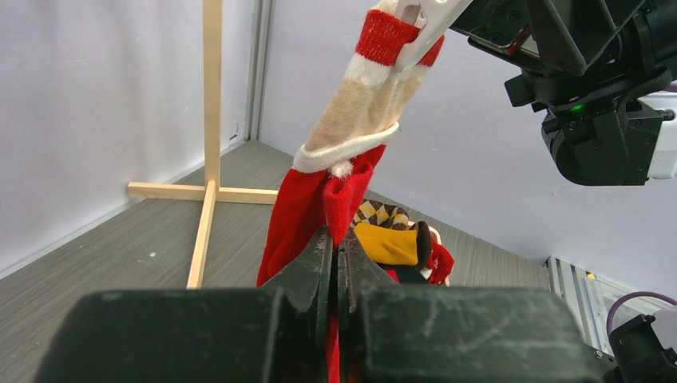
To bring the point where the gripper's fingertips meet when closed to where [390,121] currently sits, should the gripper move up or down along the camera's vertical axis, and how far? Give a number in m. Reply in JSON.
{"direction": "up", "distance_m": 0.046}

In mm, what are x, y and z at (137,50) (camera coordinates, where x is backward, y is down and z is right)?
(-500, -210, -294)

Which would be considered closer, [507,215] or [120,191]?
[120,191]

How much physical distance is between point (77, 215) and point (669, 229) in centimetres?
97.6

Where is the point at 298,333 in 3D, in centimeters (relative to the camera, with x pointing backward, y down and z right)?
(-4.6, 1.9, -0.5)

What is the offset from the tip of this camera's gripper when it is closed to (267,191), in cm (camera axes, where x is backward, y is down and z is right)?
(-50.1, -2.3, -13.0)

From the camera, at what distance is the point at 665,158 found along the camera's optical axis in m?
0.253

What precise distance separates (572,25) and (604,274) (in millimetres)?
712

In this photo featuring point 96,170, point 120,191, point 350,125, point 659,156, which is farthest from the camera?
point 120,191

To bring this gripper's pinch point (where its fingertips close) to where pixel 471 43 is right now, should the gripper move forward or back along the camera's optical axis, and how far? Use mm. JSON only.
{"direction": "forward", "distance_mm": 71}

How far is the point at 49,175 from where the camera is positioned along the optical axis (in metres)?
0.456

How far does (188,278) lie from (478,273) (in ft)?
1.587

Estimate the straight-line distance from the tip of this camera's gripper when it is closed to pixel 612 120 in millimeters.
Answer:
228

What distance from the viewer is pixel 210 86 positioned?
503 mm

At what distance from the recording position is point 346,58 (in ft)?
2.253

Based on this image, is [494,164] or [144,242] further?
[494,164]

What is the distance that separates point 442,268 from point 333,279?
418 mm

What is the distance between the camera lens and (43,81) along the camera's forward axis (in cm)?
40.8

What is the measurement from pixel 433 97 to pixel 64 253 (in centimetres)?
64.6

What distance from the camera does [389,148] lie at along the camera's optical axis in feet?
2.413

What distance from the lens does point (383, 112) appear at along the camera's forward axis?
0.125 metres

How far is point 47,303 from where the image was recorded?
411 mm

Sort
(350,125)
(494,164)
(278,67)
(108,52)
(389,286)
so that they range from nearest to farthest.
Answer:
(389,286) → (350,125) → (108,52) → (494,164) → (278,67)

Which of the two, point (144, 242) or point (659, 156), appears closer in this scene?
point (659, 156)

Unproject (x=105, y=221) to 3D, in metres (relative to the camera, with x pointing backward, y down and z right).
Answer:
(-0.535, 0.043, -0.364)

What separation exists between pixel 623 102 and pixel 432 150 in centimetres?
46.0

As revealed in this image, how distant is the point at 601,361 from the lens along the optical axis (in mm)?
497
